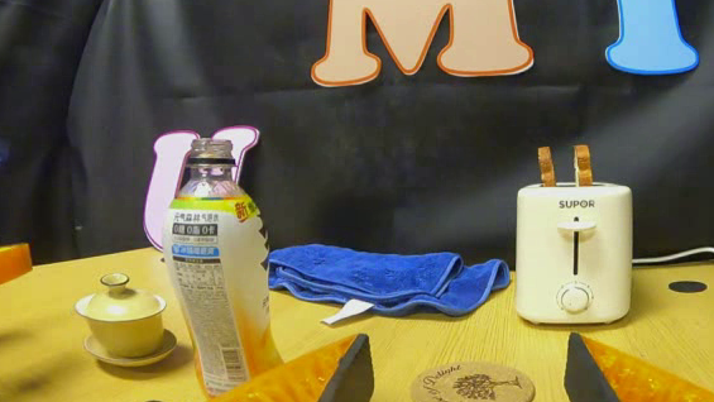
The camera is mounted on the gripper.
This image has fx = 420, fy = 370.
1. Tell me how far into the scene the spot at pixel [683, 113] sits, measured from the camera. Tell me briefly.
48.6 cm from the camera.
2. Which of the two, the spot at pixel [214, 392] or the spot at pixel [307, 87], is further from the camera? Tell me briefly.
The more distant is the spot at pixel [307, 87].
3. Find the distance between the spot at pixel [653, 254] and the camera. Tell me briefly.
The depth is 55.2 cm.
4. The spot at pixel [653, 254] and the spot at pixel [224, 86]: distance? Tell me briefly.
approx 93.3 cm
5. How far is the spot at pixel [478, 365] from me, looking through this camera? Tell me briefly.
Roughly 33.7 cm from the viewpoint.
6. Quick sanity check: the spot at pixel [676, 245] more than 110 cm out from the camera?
no
